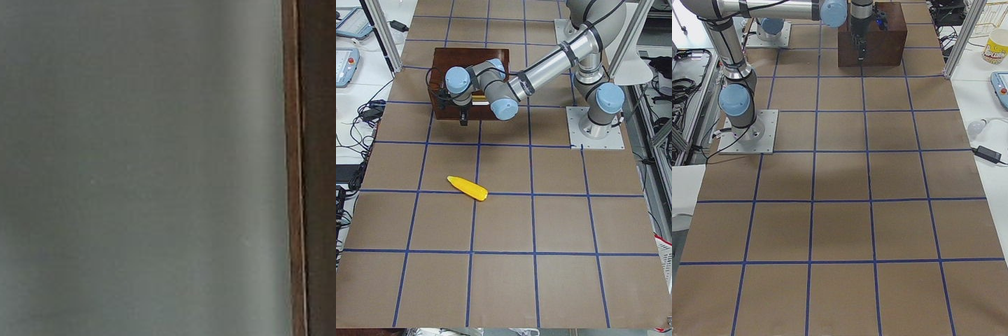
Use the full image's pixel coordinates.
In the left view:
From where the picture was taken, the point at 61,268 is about 10 in away.
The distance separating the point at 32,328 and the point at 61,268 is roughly 1 in.
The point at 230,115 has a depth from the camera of 11 in.
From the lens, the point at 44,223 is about 10 in away.
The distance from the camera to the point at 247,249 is 11 in.
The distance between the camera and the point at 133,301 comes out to 11 in.
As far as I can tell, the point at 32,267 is 10 in from the camera.
